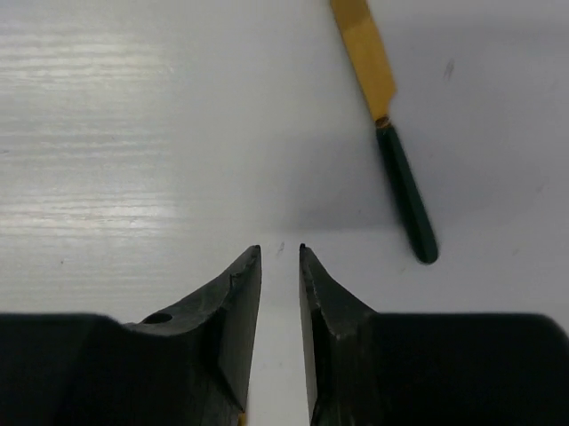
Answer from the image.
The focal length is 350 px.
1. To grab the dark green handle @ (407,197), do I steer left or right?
Right
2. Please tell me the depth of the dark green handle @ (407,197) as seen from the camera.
176 millimeters
